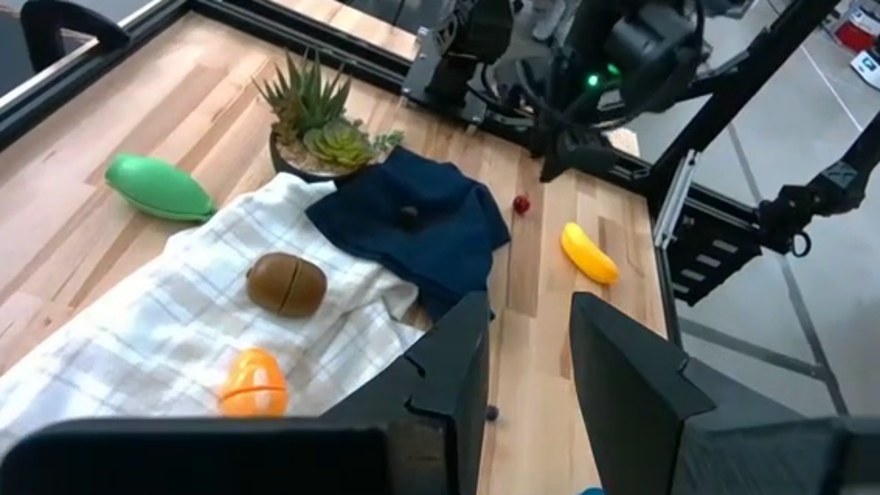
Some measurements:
### If the image were mirrored left to right before planning, on which side, left or right, would the white cloth at (135, 360) appear?
Right

### Swiping the brown ball at (287, 281) away from the gripper: left or right, from the camera's view?
Left

